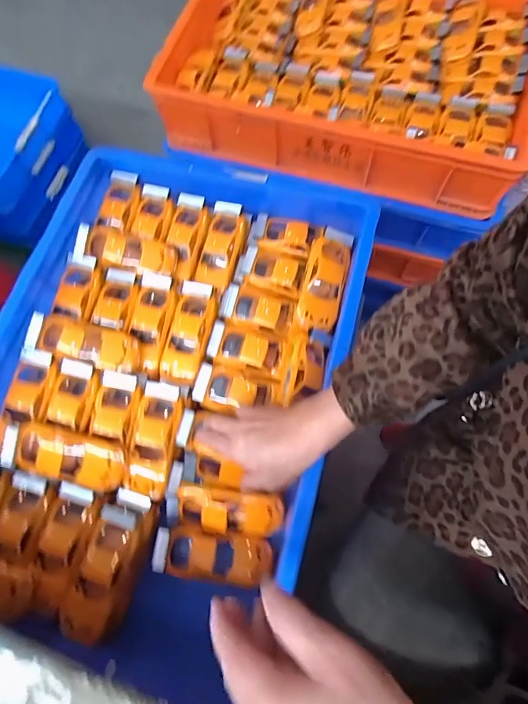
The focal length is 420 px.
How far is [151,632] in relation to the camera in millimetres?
428

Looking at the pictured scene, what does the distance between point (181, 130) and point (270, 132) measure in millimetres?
161

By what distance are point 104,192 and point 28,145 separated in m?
0.659

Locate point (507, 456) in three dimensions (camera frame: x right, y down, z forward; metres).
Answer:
(0.142, 0.061, 0.241)

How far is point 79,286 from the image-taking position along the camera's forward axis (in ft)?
1.830

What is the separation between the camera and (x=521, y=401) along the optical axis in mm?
249

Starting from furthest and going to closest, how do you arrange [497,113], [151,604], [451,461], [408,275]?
1. [408,275]
2. [497,113]
3. [151,604]
4. [451,461]

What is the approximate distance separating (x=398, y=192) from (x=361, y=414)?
0.481 metres

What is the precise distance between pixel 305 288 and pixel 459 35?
1.854ft

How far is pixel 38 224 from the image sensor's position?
1.105 m

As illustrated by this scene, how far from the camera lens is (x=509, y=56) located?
0.700 metres

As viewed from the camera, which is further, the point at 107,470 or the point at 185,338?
the point at 185,338

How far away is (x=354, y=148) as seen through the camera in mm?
649

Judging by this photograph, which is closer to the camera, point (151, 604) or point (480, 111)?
point (151, 604)

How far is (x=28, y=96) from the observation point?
39.96 inches

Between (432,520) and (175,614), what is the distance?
29.4cm

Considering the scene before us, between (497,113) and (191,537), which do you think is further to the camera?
(497,113)

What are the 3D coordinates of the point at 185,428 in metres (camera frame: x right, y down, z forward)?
(-0.095, 0.093, 0.502)

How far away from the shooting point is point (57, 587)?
1.468 feet

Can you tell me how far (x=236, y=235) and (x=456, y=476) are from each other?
0.391 meters

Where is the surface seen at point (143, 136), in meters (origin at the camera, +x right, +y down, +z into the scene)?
(-0.493, -0.879, 1.697)

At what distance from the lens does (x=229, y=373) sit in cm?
51.2

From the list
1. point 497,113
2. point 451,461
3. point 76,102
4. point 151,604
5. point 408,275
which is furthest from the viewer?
point 76,102
